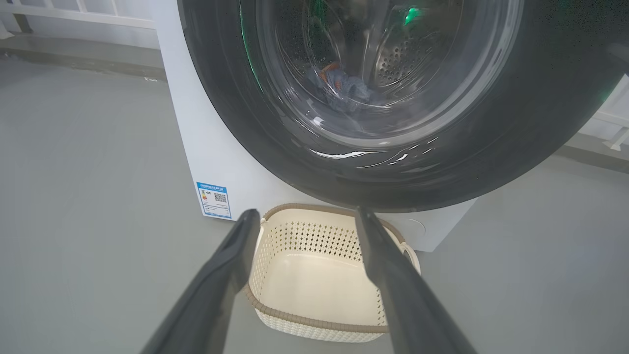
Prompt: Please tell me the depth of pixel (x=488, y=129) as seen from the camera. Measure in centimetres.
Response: 31.7 cm.

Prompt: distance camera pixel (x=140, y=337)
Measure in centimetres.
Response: 38.3 cm.

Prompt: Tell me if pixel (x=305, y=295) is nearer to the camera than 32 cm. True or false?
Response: False.

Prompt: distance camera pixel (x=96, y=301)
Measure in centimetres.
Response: 41.2 cm.

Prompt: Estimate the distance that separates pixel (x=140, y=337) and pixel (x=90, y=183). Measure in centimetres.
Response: 44.3 cm.

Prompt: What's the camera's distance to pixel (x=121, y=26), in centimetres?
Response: 97.6 cm.

